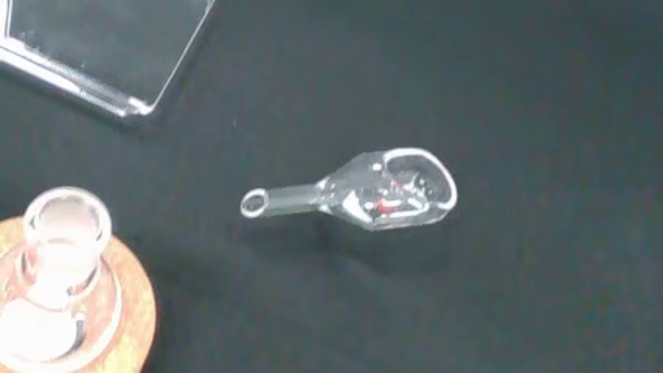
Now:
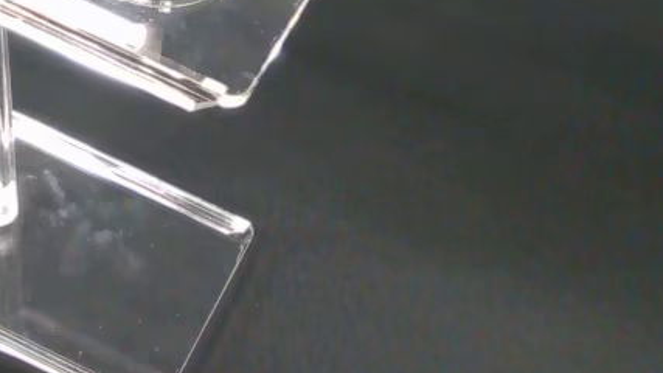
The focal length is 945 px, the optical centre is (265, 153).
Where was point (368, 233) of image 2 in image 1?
[312, 2]
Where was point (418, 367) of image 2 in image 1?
[355, 99]
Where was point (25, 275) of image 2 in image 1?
[25, 9]
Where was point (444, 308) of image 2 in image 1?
[375, 59]
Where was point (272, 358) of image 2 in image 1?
[238, 85]
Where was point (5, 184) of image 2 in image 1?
out of view
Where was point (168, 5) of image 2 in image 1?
out of view
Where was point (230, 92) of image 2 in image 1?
out of view
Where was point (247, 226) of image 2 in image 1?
out of view
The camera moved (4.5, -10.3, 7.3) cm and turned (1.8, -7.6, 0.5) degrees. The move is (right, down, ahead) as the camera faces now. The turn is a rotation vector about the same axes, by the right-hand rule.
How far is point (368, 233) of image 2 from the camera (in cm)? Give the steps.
Match in image 1: (312, 2)
Lens distortion: small
With the camera's turn undone = (312, 2) rotated by (-1.8, 7.6, -0.5) degrees = (438, 29)
Disparity in y = 29 - 233 = -204 px
Pixels from centre = 29 - 153 = -124 px
Depth = (focal length × move down - pixels from centre × move ahead) / disparity = (945 × (-10.3) - (-124) × 7.3) / (-204) = (-9733.5 - (-905.2)) / (-204) = -8828.3 / (-204) = 43.3 cm
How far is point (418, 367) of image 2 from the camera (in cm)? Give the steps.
Match in image 1: (355, 99)
Lens distortion: small
With the camera's turn undone = (355, 99) rotated by (-1.8, 7.6, -0.5) degrees = (483, 127)
Disparity in y = 127 - 367 = -240 px
Pixels from centre = 127 - 153 = -26 px
Depth = (focal length × move down - pixels from centre × move ahead) / disparity = (945 × (-10.3) - (-26) × 7.3) / (-240) = (-9733.5 - (-189.8)) / (-240) = -9543.7 / (-240) = 39.8 cm
